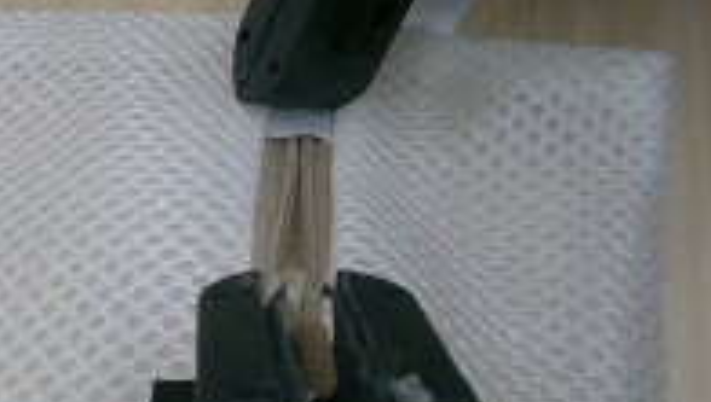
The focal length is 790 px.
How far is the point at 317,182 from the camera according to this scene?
15.7 centimetres

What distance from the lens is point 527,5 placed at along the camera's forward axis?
193mm

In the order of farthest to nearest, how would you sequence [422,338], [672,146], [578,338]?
[672,146]
[578,338]
[422,338]

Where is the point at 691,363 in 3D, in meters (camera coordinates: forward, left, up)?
(0.150, -0.060, -0.030)

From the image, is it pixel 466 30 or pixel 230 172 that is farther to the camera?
pixel 466 30

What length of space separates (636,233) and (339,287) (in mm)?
80

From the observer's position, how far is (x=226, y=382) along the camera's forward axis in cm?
7.5

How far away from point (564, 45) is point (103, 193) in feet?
0.323

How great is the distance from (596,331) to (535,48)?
0.197 ft

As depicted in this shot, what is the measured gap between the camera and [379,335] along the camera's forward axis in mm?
85

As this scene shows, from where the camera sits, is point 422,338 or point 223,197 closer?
point 422,338

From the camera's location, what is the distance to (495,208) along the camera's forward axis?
0.156 m

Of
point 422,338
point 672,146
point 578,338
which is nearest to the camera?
point 422,338

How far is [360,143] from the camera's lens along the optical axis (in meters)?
0.161

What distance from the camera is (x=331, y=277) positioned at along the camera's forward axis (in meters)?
0.139

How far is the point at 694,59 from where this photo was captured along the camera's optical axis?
7.41 inches

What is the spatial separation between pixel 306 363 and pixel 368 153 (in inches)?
2.73

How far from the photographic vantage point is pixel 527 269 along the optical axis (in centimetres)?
15.1

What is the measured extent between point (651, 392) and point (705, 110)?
67 millimetres

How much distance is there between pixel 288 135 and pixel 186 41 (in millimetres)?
34

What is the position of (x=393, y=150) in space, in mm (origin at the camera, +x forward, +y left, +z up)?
(161, -7, 10)

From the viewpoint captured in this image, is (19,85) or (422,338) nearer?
(422,338)

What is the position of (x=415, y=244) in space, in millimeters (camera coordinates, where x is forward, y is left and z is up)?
(150, -11, -8)
